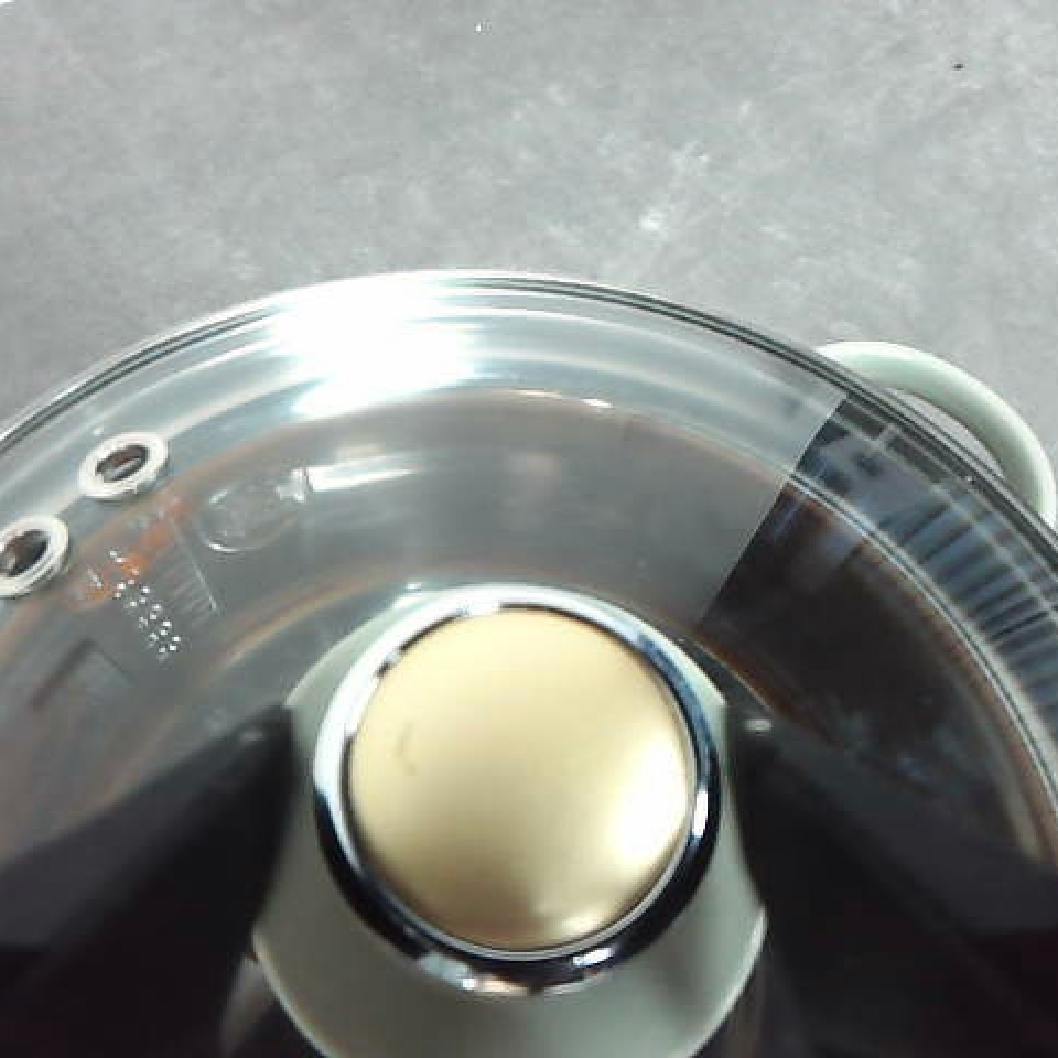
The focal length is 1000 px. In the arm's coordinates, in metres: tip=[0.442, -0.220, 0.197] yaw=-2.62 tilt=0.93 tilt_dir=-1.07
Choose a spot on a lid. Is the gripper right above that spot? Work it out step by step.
Lid: pixel (450, 441)
Going straight down, the gripper lands at: (507, 733)
Gap right in the picture ≈ -0.010 m
Gap up in the picture ≈ 0.082 m
Picture right, in the arm's axes = (cos(yaw), sin(yaw)) = (cos(-2.62), sin(-2.62)) = (-0.867, -0.498)
Picture up, in the arm's axes = (-sin(yaw), cos(yaw)) = (0.498, -0.867)
Move = gap right × picture right + gap up × picture up = -0.010 × (-0.867, -0.498) + 0.082 × (0.498, -0.867) = (0.050, -0.066) m
Target = tip + move = (0.442, -0.220) + (0.050, -0.066) = (0.492, -0.286) m
Distance to move = √(0.050² + (-0.066)²) = 0.083 m
Lined up (within 0.02 m)? 0.083 ≥ 0.02, so no
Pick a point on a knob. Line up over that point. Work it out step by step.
Knob: pixel (525, 772)
Going straight down, the gripper lands at: (507, 733)
Gap right in the picture ≈ 0.002 m
Gap up in the picture ≈ -0.012 m
Picture right, in the arm's axes = (cos(yaw), sin(yaw)) = (cos(-2.62), sin(-2.62)) = (-0.867, -0.498)
Picture up, in the arm's axes = (-sin(yaw), cos(yaw)) = (0.498, -0.867)
Move = gap right × picture right + gap up × picture up = 0.002 × (-0.867, -0.498) + (-0.012) × (0.498, -0.867) = (-0.008, 0.009) m
Target = tip + move = (0.442, -0.220) + (-0.008, 0.009) = (0.434, -0.211) m
Distance to move = √((-0.008)² + 0.009²) = 0.012 m
Lined up before moving (within 0.02 m)? 0.012 < 0.02, so yes
